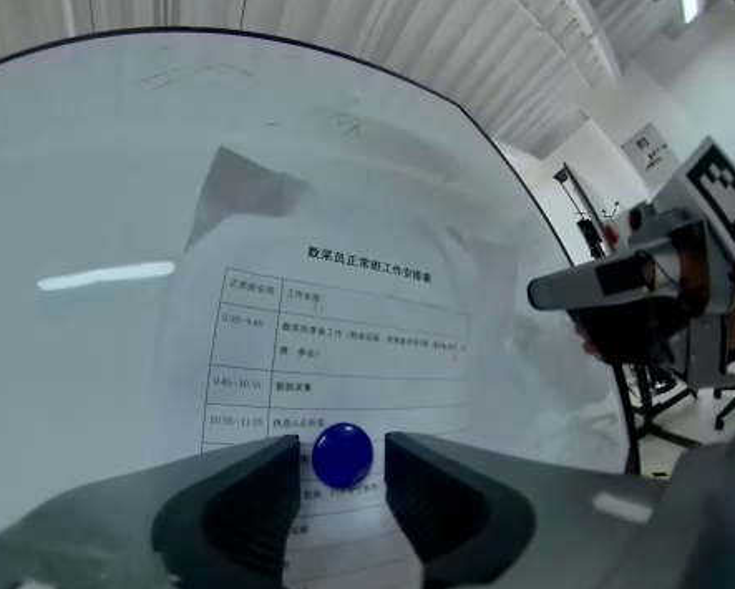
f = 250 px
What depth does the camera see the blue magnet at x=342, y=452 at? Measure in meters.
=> Approximately 0.097 m.
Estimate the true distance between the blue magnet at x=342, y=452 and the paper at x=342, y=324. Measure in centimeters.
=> About 5.9 cm, straight-line.
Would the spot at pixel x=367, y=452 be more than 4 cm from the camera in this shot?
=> Yes
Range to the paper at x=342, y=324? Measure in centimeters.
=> 12.0 cm or so.
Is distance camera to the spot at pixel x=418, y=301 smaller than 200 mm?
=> Yes
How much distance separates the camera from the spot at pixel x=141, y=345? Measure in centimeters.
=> That's 7.3 cm.
